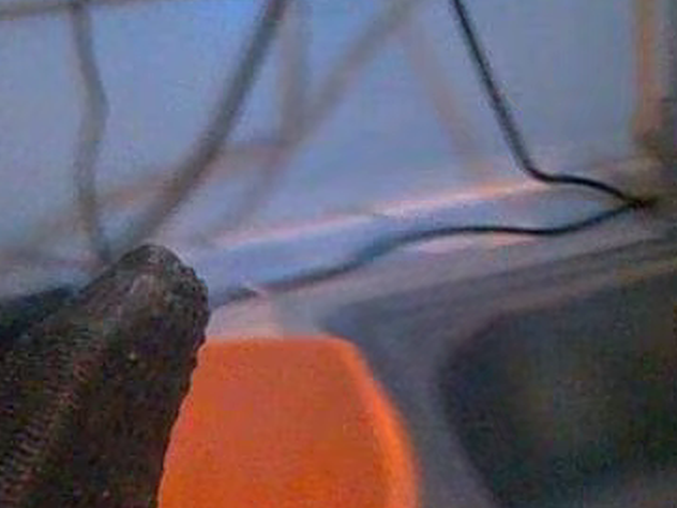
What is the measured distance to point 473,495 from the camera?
0.989ft

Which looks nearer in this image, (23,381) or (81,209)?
(23,381)

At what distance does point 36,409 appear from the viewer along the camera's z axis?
0.220 feet

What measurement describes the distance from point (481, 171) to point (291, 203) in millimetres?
135

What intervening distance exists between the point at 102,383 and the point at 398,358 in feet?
1.131

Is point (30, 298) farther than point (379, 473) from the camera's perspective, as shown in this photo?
Yes

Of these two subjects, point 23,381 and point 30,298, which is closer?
point 23,381

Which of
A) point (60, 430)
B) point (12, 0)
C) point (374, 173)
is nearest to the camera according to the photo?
point (60, 430)

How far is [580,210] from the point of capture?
0.535 meters

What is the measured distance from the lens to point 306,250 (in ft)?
1.680

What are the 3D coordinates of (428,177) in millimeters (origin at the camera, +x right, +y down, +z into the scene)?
(63, -53, 522)

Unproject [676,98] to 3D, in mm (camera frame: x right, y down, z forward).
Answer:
(225, -103, 486)

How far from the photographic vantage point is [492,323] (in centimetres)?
44.2

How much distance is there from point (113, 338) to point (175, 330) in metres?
0.014

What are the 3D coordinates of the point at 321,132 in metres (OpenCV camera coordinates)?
(-0.010, -0.079, 0.492)

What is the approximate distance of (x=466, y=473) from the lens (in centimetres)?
31.4

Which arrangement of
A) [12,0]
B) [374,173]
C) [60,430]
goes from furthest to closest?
[374,173] → [12,0] → [60,430]

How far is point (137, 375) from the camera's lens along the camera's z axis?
0.267 feet

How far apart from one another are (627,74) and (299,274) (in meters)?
0.270

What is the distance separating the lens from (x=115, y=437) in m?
0.076

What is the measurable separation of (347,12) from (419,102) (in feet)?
0.251

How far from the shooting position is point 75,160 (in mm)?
455
